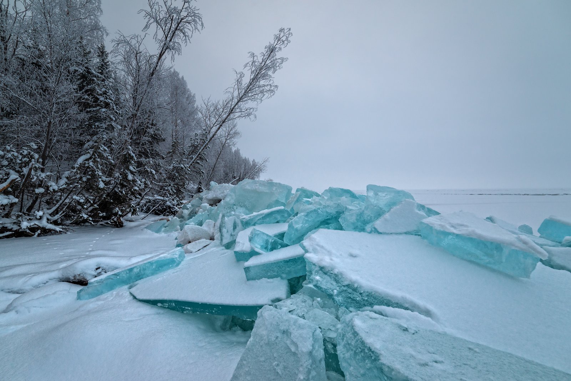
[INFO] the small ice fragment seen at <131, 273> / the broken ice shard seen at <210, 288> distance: 115 cm
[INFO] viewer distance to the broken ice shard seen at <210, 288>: 251 cm
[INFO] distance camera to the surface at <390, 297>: 187 cm
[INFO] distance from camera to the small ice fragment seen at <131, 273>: 297 cm
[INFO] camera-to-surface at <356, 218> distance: 334 cm
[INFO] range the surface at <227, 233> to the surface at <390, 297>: 240 cm
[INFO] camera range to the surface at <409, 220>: 302 cm
